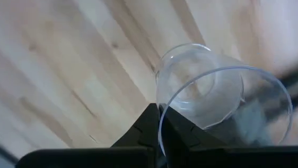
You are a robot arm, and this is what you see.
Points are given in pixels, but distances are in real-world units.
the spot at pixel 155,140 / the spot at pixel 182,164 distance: 1.5 centimeters.
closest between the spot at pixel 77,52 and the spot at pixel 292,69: The spot at pixel 77,52.
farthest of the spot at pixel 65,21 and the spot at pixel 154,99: The spot at pixel 154,99.
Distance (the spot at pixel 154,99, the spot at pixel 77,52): 14.9 centimeters.
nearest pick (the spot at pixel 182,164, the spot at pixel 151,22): The spot at pixel 182,164.
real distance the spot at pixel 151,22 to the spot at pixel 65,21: 12.3 centimeters.
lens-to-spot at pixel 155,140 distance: 6.3 centimeters.
